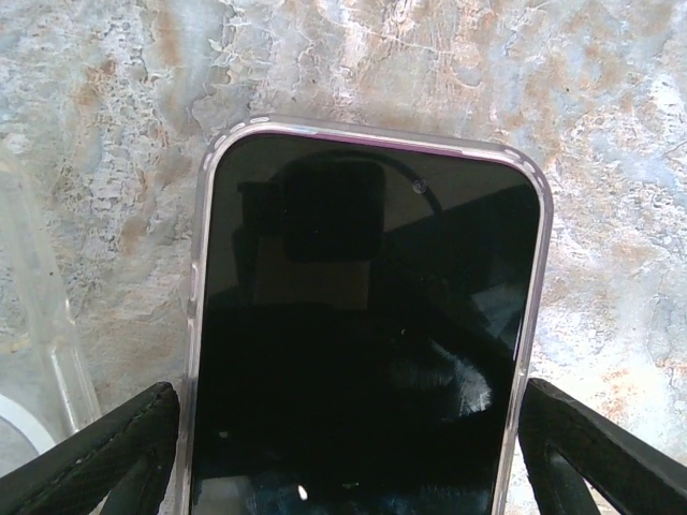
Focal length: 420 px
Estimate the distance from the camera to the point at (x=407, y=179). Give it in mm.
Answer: 87 mm
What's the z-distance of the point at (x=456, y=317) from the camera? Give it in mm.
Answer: 91 mm
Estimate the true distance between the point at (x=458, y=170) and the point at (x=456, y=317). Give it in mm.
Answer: 31 mm
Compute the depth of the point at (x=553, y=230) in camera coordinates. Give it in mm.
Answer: 106 mm
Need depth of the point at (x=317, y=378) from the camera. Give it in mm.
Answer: 90 mm
